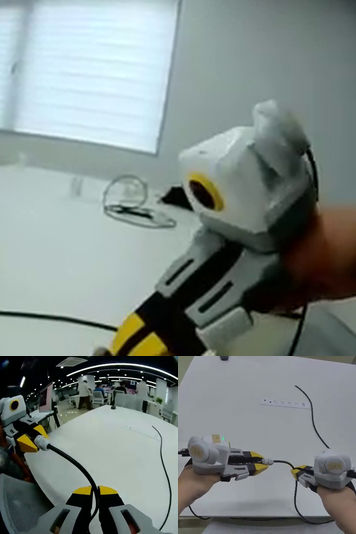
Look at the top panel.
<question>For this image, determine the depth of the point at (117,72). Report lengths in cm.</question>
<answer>253.0 cm.</answer>
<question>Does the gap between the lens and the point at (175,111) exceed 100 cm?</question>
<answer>Yes.</answer>
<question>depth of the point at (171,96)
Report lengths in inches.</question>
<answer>97.7 in.</answer>
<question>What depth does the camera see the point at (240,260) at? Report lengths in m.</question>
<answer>0.232 m.</answer>
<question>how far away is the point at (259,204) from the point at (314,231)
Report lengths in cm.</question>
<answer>5.4 cm.</answer>
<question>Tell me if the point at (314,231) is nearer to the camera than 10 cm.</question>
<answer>No.</answer>
